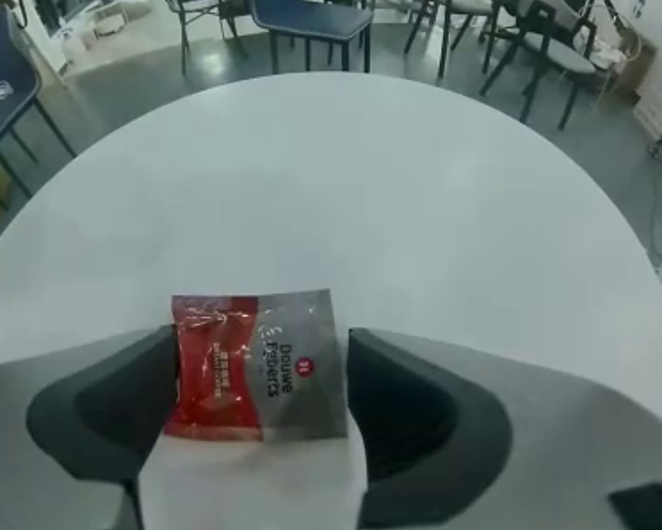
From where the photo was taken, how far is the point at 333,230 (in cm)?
16.3

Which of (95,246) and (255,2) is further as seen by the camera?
(255,2)

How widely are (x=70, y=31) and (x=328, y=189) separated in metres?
3.757

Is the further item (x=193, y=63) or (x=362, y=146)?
(x=193, y=63)

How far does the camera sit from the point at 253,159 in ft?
0.559

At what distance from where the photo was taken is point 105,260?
0.129m

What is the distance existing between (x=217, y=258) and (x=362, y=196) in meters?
0.098

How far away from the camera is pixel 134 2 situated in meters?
2.038

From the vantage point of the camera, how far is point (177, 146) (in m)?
0.164

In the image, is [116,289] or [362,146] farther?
[362,146]

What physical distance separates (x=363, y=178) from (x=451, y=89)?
1731mm

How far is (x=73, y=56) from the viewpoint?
1399 mm

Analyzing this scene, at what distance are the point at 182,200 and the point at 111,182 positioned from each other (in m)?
0.063

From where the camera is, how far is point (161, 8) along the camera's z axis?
2.217 metres

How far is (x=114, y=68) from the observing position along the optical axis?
1.316 meters

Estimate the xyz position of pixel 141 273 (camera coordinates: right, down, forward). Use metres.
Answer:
(-0.108, 0.010, 0.133)

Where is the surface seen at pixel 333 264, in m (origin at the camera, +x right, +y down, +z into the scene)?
(0.002, 0.000, 0.156)
